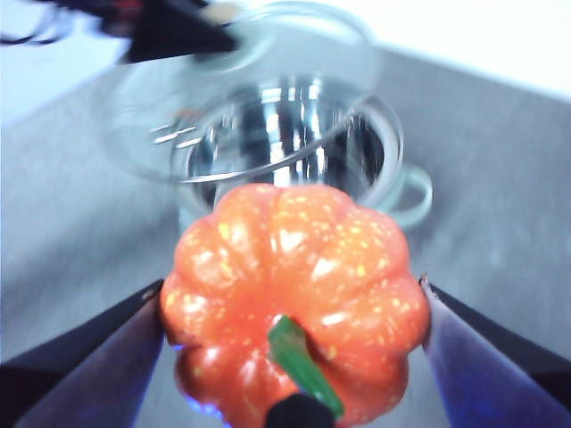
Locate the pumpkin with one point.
x=289, y=294
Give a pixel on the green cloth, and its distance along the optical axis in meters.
Can't see any green cloth
